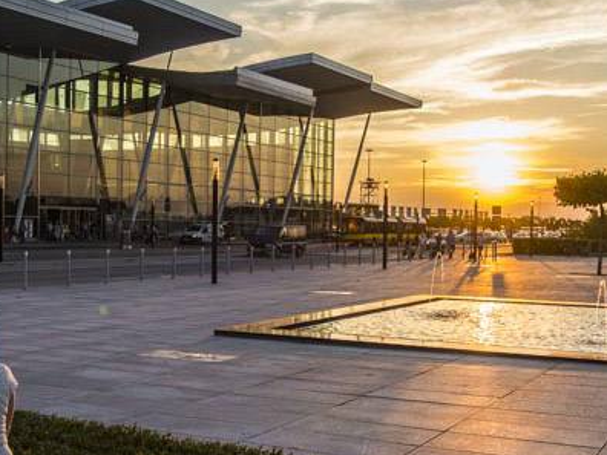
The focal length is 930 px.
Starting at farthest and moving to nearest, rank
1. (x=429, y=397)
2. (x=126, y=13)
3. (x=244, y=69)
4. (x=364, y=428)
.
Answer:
(x=244, y=69) → (x=126, y=13) → (x=429, y=397) → (x=364, y=428)

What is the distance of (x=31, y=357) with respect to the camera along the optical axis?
13.1 meters

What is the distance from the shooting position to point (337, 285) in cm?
3182

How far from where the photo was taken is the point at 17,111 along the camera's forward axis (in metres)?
60.3

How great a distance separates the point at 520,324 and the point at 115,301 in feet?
32.8

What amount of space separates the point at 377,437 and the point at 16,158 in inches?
2215

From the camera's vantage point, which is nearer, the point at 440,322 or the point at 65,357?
the point at 65,357

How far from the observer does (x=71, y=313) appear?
64.8 ft

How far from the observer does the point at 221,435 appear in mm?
8291

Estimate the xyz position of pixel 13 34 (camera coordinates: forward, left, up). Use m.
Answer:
(57.12, 18.03, 11.93)

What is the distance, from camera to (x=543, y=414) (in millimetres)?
9695

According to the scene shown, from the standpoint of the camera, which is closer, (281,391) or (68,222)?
(281,391)

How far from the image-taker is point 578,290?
31.6 metres

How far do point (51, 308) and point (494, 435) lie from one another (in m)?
14.2

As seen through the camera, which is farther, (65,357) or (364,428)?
(65,357)

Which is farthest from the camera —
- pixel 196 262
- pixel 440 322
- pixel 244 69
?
pixel 244 69

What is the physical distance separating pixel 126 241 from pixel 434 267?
30.2 m

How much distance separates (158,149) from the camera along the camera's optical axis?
245ft

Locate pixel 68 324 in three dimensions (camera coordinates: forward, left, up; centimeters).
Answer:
(1764, 458, -188)

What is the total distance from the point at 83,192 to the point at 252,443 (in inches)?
2413

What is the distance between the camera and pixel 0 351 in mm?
13639

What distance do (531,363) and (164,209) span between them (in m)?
63.9

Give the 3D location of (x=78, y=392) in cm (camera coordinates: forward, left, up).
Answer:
(1043, 259, -191)
